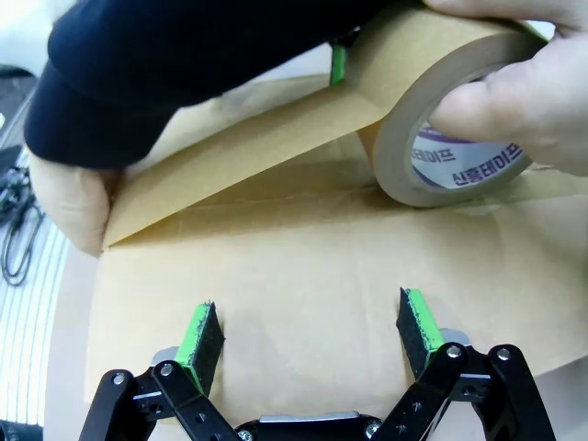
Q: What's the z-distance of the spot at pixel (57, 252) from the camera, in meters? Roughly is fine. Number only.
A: 0.50
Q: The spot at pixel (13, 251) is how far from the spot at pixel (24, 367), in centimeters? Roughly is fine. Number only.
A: 26
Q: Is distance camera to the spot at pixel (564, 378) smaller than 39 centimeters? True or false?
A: true
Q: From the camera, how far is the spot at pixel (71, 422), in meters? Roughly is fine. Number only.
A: 0.22
